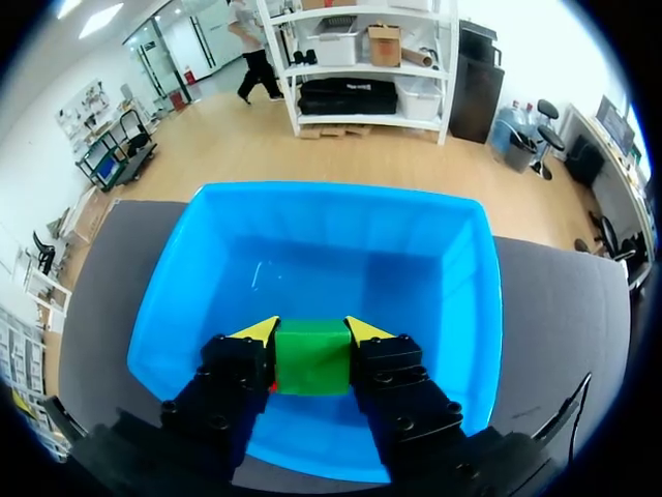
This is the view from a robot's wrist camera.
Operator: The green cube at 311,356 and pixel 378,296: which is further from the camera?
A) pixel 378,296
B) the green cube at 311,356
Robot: A)
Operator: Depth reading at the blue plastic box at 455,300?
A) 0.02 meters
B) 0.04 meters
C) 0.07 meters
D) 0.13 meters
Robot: D)
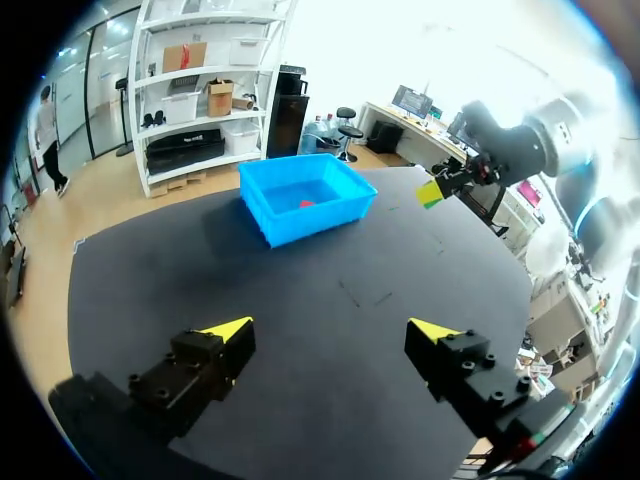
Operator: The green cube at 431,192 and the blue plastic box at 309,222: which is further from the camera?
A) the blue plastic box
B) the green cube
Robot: A)
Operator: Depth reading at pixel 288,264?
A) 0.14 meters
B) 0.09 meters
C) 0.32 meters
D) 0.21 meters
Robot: C)
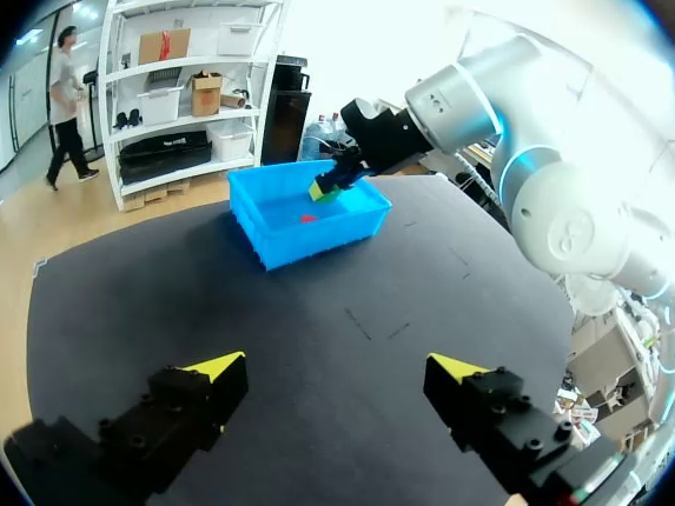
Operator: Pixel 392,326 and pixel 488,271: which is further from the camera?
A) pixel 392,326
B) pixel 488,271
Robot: B)
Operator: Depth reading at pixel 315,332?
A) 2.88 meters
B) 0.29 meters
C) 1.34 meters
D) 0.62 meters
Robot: B)
